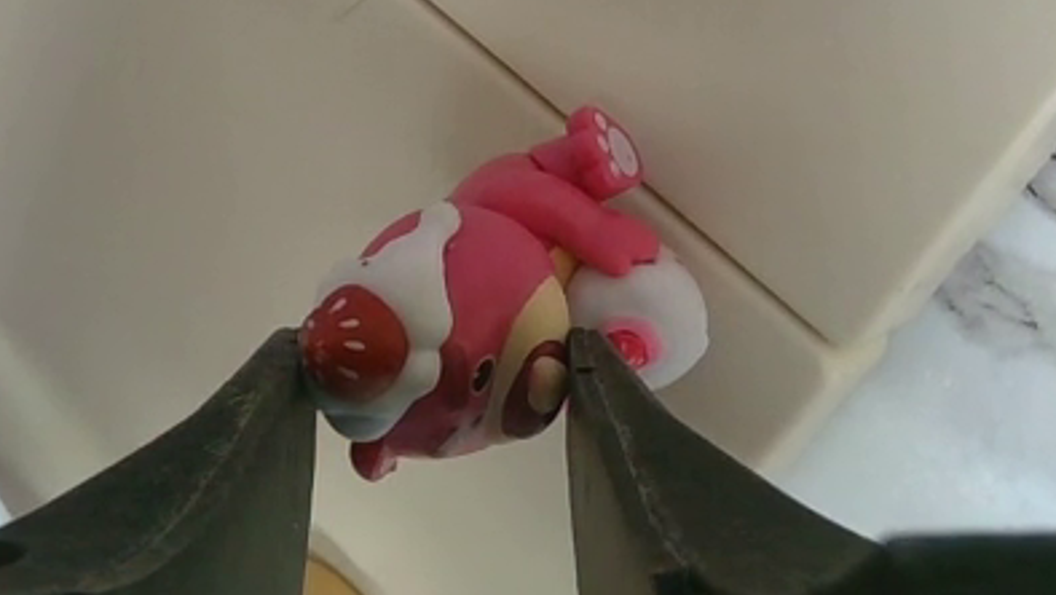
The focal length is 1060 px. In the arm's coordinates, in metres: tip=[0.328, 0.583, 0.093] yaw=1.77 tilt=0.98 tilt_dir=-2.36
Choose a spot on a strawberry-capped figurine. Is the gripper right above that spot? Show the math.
Strawberry-capped figurine: pixel (435, 341)
Spot straight below the gripper: (603, 308)
Offset right in the image ≈ 0.014 m (measured in the arm's xy plane; from this camera angle, the point appears left of the landing spot)
Offset up in the image ≈ 0.006 m (measured in the arm's xy plane; from this camera angle, the point appears below the landing spot)
Image right, in the arm's axes = (cos(yaw), sin(yaw)) = (cos(1.77), sin(1.77)) = (-0.198, 0.980)
Image up, in the arm's axes = (-sin(yaw), cos(yaw)) = (-0.980, -0.198)
Move = offset right * image right + offset up * image up = 0.014 * (-0.198, 0.980) + 0.006 * (-0.980, -0.198) = (-0.009, 0.013) m
Target = tip + move = (0.328, 0.583) + (-0.009, 0.013) = (0.319, 0.596) m
Length of the move = sqrt((-0.009)^2 + 0.013^2) = 0.016 m
Lined up (within 0.02 m)? 0.016 < 0.02, so yes
